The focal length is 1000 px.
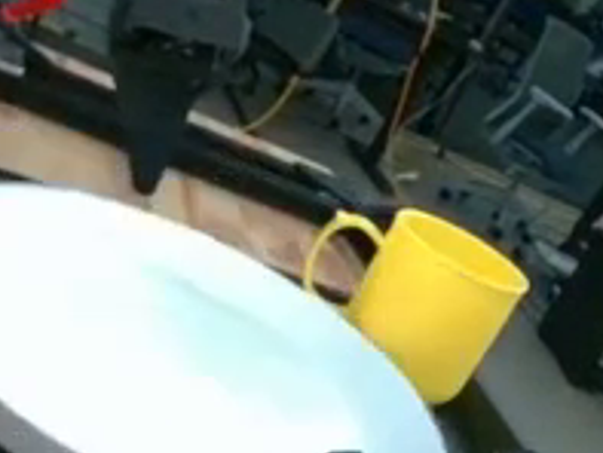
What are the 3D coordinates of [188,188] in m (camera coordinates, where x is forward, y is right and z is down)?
(0.734, -0.080, -0.026)

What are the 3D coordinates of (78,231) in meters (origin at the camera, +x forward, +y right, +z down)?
(0.514, -0.112, 0.003)

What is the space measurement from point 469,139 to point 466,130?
0.046 m

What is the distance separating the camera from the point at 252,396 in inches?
18.97

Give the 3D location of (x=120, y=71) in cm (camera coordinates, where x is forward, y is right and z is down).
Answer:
(52.0, -9.0, -7.6)

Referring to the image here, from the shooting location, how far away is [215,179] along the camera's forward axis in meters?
0.781

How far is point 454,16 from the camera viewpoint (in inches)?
179.11

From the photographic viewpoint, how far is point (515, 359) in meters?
3.291

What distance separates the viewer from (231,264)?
555mm

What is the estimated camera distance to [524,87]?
4.615 meters

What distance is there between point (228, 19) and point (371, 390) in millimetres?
195

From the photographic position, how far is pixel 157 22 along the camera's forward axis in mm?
475

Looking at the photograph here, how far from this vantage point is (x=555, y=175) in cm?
469.4

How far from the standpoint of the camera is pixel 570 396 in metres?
3.237

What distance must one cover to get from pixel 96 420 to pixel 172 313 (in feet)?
0.388
